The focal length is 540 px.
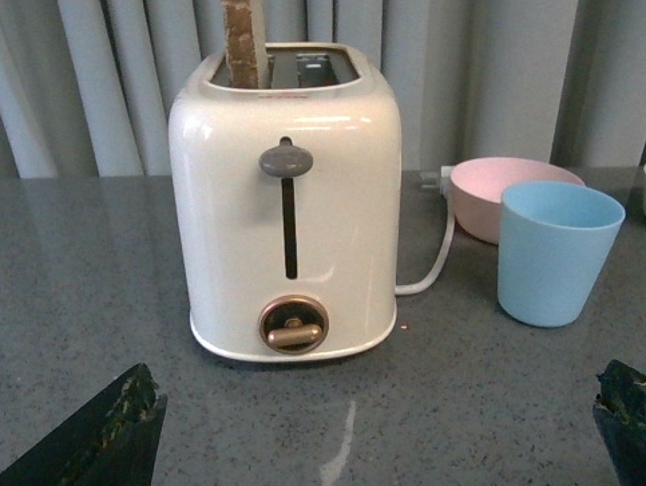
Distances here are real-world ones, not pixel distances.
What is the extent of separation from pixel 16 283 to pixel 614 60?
63.0 cm

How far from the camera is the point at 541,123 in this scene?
0.611m

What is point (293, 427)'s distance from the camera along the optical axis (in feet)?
0.934

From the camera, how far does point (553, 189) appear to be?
0.378m

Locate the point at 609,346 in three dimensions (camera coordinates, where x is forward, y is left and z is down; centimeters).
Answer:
(34.7, -18.8, 6.8)

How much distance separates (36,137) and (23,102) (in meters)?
0.040

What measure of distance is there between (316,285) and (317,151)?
7.3 cm

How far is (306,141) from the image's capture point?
25.1 cm

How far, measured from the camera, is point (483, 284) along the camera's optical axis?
0.414 metres

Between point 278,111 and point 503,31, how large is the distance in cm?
40.9

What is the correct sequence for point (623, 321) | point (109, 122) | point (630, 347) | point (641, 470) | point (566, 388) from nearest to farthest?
point (641, 470), point (566, 388), point (630, 347), point (623, 321), point (109, 122)

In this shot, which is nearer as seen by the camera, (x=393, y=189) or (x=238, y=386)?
(x=393, y=189)

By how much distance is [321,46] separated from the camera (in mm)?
420

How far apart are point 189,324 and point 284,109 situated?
7.15 inches

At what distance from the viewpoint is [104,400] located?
84 mm

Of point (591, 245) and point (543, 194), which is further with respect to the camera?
point (543, 194)

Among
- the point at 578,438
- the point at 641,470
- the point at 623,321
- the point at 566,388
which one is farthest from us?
the point at 623,321

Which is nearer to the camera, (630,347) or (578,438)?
(578,438)

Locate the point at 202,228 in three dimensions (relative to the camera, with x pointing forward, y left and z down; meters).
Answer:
(0.275, 0.062, -0.007)

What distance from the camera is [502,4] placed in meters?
0.553

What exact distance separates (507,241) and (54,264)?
1.177 ft

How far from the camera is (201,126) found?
255mm

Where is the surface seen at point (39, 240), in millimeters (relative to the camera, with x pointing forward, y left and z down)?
(480, 257, -2)
